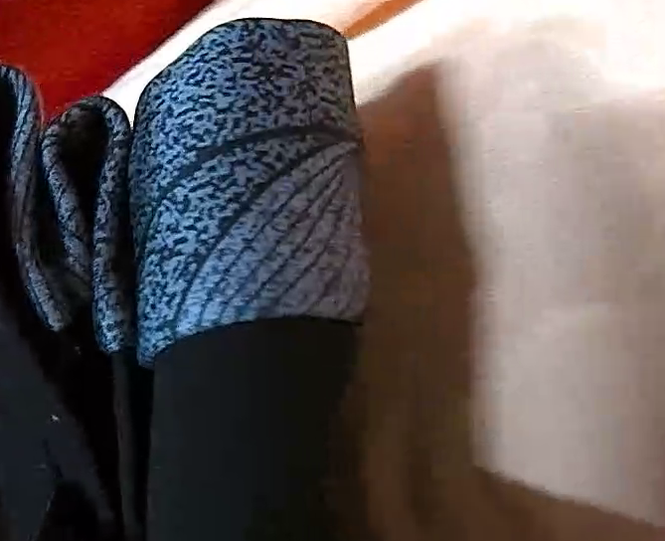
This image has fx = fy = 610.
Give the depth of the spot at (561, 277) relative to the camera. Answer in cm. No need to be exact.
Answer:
The spot at (561, 277) sits about 13 cm away.
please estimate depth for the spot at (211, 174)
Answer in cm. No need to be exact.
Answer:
9 cm.
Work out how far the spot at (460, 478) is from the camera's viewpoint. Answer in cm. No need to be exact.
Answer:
Roughly 14 cm.
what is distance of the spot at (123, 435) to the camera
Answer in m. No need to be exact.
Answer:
That's 0.10 m.
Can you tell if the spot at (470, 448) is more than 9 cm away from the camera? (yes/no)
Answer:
Yes
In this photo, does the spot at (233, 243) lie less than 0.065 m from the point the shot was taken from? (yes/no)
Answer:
No
